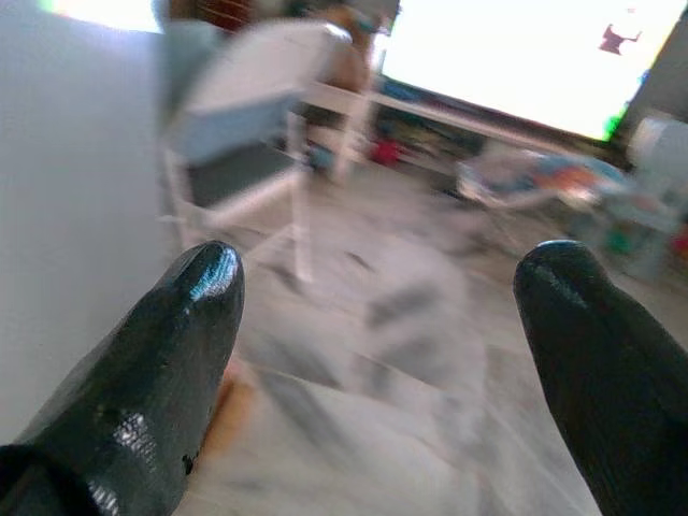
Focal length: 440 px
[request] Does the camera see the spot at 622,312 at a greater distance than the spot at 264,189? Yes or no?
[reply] No.
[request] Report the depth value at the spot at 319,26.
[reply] Roughly 850 mm from the viewpoint.
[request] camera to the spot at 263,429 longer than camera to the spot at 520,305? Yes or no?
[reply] Yes.
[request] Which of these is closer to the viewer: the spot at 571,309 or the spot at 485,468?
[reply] It's the spot at 571,309.
